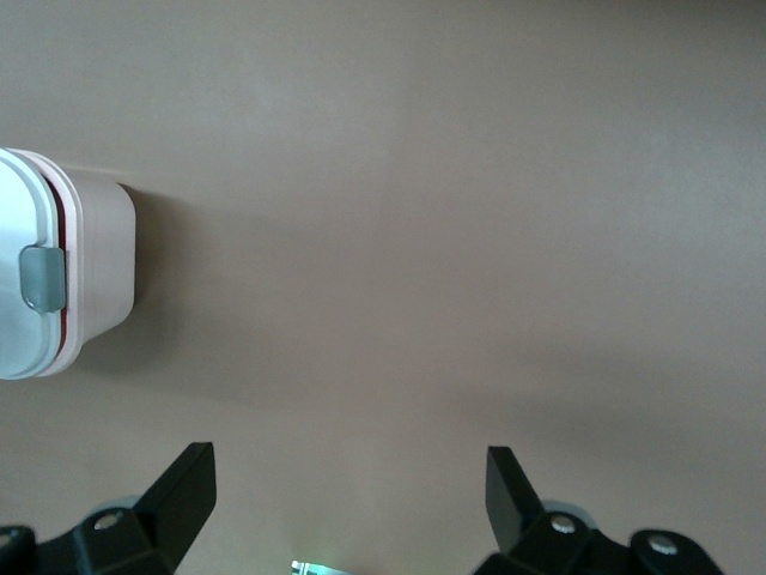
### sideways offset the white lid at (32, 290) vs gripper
32.1 cm to the left

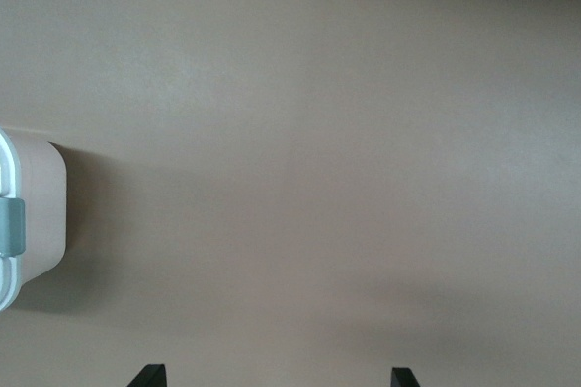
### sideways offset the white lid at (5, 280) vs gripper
32.7 cm to the left

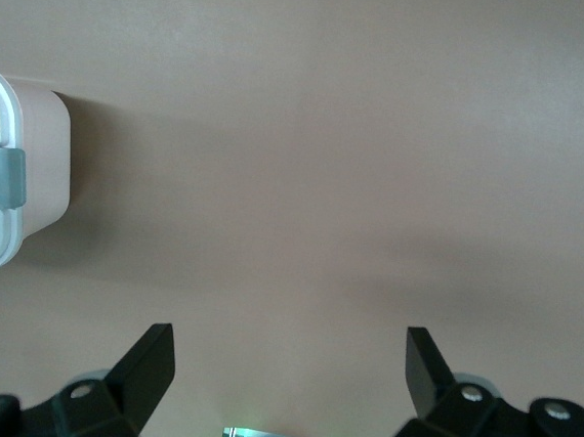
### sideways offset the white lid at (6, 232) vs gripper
32.9 cm to the left

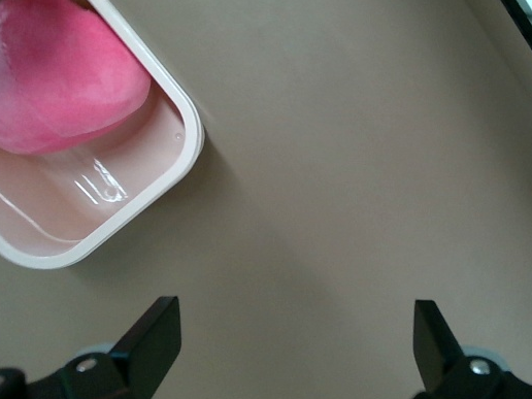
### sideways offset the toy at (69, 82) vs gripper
24.8 cm to the left

